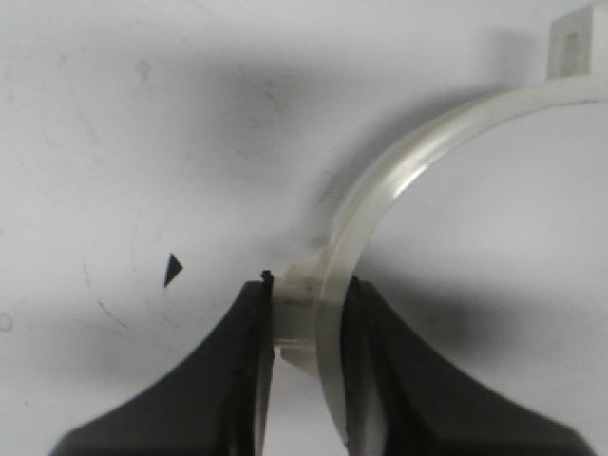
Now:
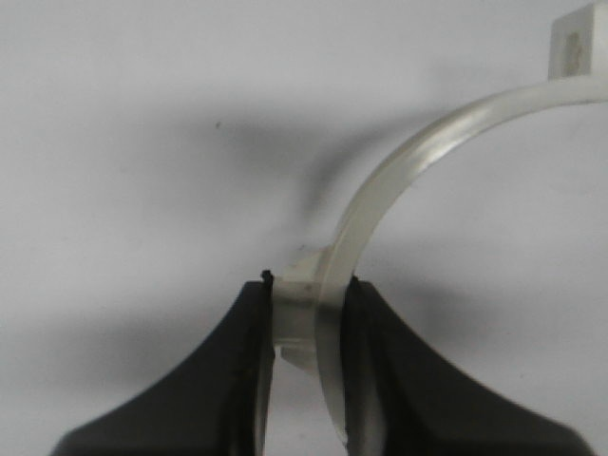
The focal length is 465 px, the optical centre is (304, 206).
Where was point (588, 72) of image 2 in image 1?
moved
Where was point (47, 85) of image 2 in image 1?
out of view
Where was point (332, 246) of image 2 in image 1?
moved
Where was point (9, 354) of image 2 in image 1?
out of view
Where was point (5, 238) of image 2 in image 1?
out of view
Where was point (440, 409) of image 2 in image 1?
on the gripper
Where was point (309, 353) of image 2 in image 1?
moved
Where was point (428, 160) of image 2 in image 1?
moved
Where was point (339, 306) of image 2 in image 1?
moved
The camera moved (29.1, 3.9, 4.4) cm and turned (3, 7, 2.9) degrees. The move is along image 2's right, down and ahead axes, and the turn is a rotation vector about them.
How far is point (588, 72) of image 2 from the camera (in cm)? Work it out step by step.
Match in image 1: it moved, so can't triangulate
Depth ≈ 11.5 cm
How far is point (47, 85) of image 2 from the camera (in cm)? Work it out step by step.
Match in image 1: out of view, so can't triangulate
Depth ≈ 14.4 cm
